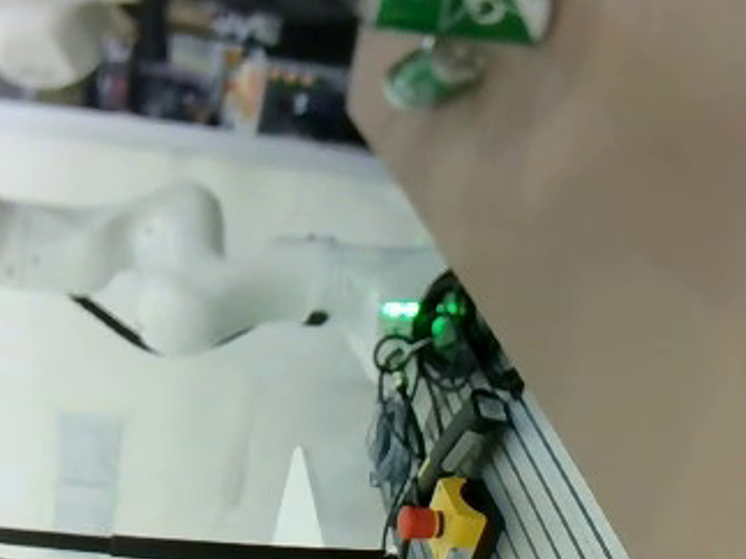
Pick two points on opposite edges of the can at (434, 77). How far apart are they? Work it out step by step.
Physical size ≈ 5.4 cm
Edge pixels: (419, 47), (446, 101)
Size in pixels = √((446 - 419)² + (101 - 47)²) = 60 px
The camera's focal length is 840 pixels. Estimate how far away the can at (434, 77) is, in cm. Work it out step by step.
Distance from the camera = focal length · physical size / size in pixels = 840 · 5.4 / 60 = 75.6 cm
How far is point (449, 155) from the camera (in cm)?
75.0
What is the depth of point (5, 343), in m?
1.970
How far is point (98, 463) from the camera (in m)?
2.201
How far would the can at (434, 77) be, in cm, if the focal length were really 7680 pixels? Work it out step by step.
Distance from the camera = focal length · physical size / size in pixels = 7680 · 5.4 / 60 = 691.2 cm
